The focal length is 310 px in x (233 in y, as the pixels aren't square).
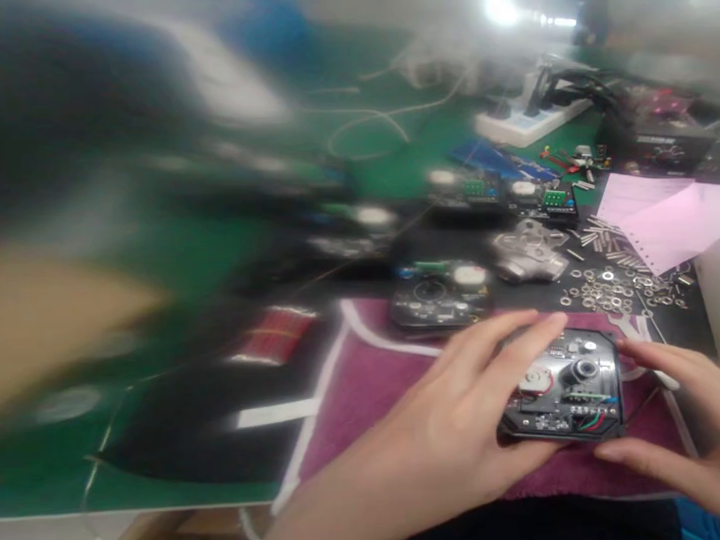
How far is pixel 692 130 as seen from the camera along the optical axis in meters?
0.271

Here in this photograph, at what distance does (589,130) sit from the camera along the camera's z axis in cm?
49.1

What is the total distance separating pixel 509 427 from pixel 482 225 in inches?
13.69

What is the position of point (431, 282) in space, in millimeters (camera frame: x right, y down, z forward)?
(54, 14, 272)

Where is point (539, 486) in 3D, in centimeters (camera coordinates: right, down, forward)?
(10.9, 19.8, 18.3)

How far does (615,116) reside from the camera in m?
0.347

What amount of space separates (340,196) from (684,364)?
0.361 meters

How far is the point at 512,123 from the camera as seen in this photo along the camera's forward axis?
43.5cm

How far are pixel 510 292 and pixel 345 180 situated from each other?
9.61 inches

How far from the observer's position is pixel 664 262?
239 millimetres

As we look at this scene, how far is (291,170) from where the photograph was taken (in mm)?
405

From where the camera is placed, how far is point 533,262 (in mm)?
269

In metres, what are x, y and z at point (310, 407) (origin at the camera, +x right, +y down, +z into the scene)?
(-0.033, 0.135, 0.275)

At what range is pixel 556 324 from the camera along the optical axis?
0.165 m

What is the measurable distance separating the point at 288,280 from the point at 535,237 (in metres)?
0.237

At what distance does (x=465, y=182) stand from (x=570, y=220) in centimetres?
12.5

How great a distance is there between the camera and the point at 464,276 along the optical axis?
245 millimetres
